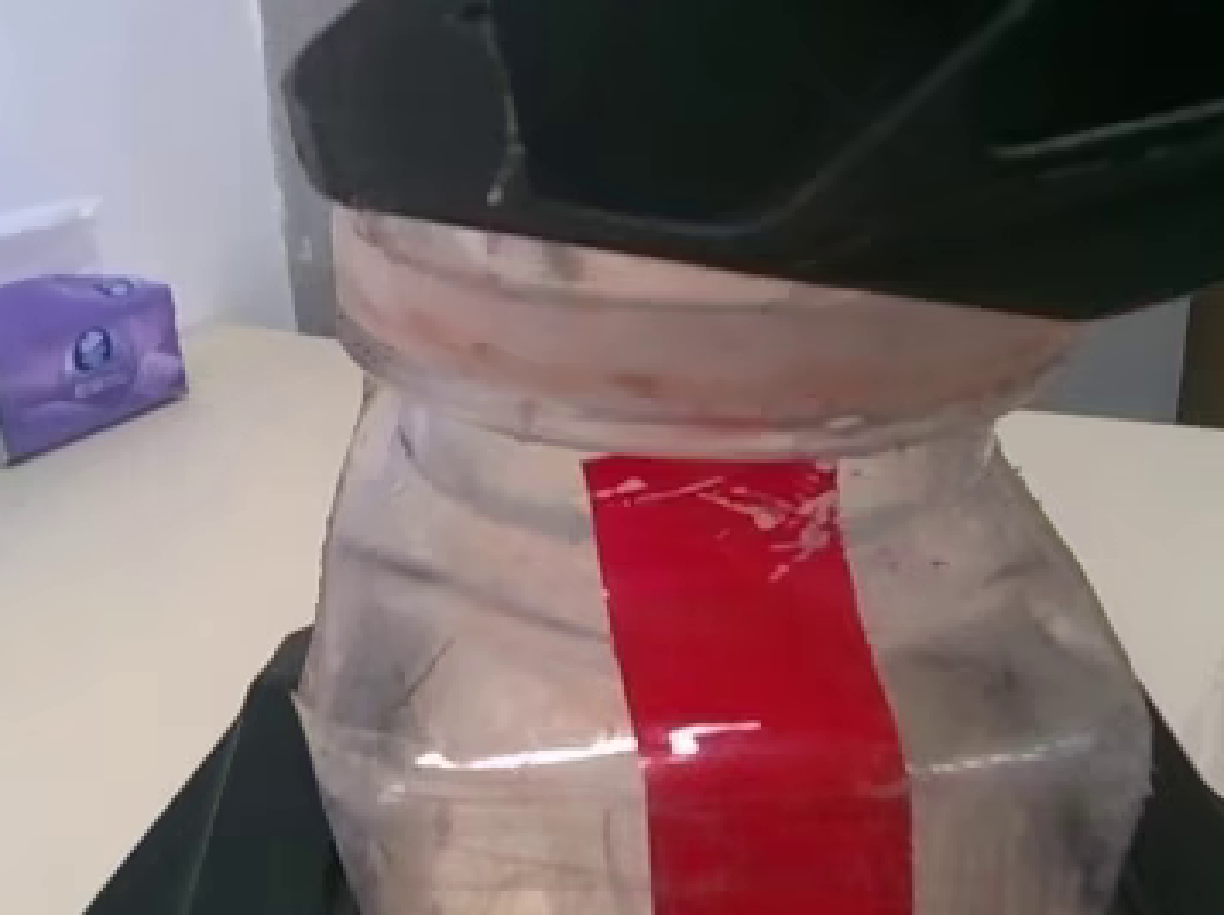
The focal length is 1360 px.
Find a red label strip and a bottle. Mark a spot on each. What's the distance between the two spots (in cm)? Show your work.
Red label strip: at (783, 851), depth: about 5.8 cm
Bottle: at (728, 728), depth: about 5.9 cm
Difference across the image: about 0.6 cm
Depth difference = 5.9 - 5.8 = 0.1 cm
Total distance = sqrt(difference across the image^2 + depth difference^2) = sqrt(0.6^2 + 0.1^2) = 0.6 cm
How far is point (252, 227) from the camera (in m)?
0.846
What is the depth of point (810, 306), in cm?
5.7
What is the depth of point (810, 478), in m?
0.062
